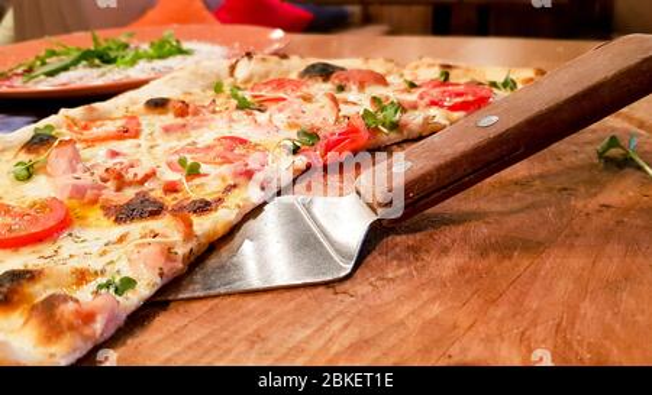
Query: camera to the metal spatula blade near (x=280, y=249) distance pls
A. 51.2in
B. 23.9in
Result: B. 23.9in
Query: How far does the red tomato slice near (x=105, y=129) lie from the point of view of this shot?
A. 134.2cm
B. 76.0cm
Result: B. 76.0cm
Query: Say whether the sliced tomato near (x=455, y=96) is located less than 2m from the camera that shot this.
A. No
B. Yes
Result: B. Yes
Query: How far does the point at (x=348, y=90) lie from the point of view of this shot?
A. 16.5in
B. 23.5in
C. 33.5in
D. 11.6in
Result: C. 33.5in
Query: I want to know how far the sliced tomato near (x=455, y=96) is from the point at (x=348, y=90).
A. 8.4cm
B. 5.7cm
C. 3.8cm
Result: A. 8.4cm
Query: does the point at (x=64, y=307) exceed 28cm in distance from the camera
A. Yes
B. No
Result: A. Yes
